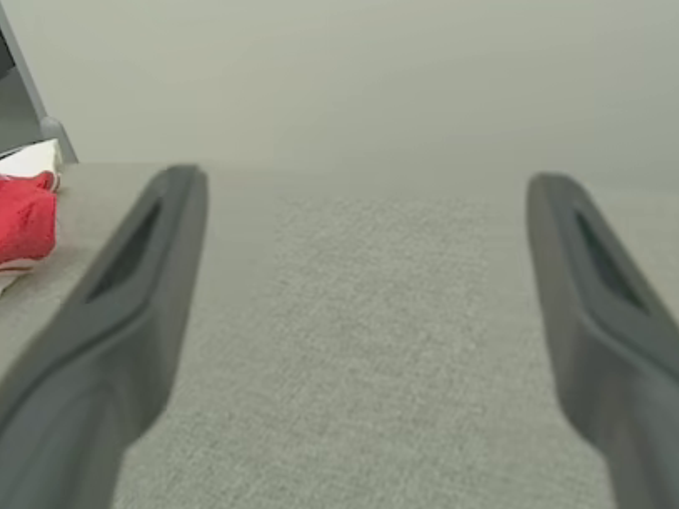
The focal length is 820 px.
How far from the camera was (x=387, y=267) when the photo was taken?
1.218 feet

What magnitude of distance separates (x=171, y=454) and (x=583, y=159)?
1.661 ft

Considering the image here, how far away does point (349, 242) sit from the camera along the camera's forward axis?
0.402 meters

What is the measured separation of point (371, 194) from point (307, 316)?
0.416 ft

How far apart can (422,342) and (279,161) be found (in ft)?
2.076

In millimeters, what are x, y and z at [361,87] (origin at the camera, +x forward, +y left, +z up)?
(797, -22, 166)

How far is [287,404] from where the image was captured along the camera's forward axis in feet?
0.991

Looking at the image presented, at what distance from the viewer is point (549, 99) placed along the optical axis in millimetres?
686

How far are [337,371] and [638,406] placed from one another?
0.790 feet

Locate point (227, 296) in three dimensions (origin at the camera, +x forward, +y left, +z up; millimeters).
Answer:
(382, 51, -18)

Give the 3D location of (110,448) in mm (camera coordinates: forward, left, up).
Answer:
(79, 21, -18)

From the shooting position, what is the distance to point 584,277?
0.283 ft

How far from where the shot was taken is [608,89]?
2.136ft

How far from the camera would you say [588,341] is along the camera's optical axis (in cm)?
8.2

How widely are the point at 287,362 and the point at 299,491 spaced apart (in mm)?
67

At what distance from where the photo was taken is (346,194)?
464 millimetres

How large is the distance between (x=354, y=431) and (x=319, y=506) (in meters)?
0.031

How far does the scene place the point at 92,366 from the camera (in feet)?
0.257
